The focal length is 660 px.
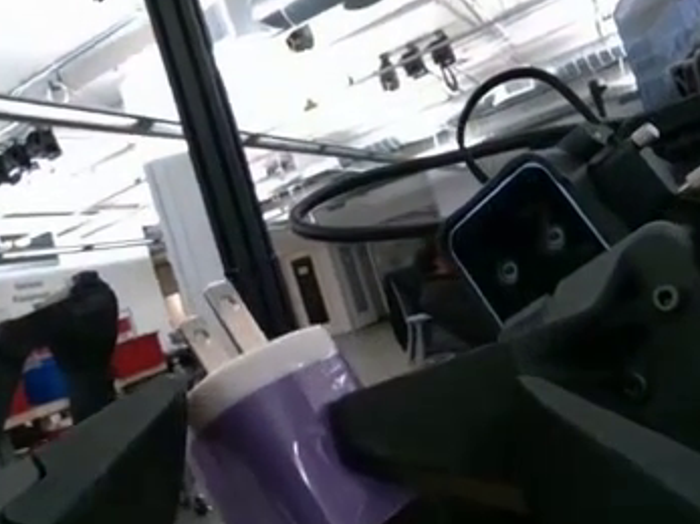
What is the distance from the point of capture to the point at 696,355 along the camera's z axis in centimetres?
10.1

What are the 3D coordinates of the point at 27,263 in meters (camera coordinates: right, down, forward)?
(-2.380, 0.004, 4.638)

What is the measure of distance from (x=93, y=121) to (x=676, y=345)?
15.013 ft

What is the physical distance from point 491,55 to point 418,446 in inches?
194.82

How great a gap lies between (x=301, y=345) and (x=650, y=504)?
62 mm

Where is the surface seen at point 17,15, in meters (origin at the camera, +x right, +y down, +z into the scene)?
(-1.741, -1.295, 3.332)

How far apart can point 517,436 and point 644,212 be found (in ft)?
0.349

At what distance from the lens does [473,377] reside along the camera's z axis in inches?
4.74

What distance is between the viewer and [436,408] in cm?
11.8

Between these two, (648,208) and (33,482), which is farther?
(648,208)

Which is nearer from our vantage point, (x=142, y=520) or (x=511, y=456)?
(x=142, y=520)

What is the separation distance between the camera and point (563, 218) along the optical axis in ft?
0.645

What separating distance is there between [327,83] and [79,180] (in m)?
1.918

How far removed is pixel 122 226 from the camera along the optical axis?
4.814 meters

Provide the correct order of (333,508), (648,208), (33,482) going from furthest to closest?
(648,208) > (333,508) > (33,482)

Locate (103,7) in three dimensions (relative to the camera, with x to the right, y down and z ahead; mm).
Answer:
(-1360, -1408, 3567)

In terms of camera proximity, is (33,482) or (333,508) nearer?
(33,482)

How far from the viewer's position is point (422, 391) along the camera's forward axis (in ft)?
0.389

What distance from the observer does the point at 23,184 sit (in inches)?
177.26

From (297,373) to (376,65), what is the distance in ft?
15.488

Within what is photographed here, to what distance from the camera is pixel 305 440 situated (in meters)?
0.112

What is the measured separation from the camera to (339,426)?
4.52 inches

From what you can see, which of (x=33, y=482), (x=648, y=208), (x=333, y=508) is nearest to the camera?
(x=33, y=482)
